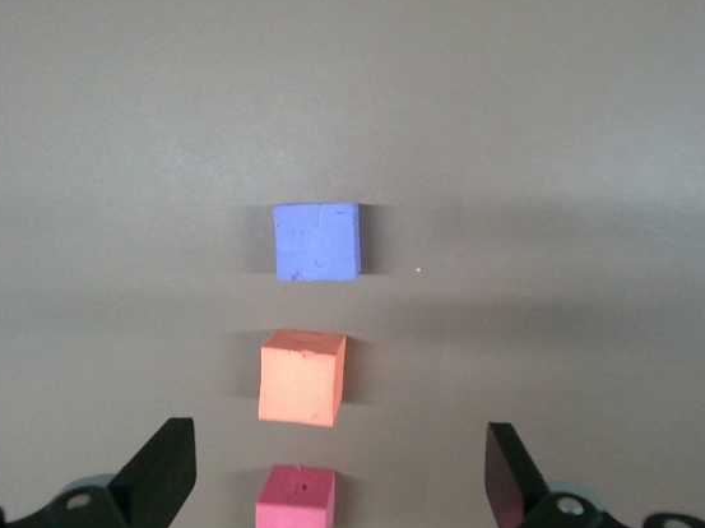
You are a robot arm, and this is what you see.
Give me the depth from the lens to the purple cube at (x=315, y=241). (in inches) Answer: 14.8 inches
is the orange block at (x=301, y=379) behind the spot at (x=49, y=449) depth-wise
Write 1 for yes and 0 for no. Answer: 0
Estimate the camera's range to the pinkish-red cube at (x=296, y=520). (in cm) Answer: 41.2 centimetres
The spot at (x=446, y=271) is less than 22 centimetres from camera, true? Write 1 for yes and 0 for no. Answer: 0
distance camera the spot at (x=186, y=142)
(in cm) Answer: 43.1 centimetres
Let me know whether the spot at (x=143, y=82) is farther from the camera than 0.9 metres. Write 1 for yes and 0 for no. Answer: 0
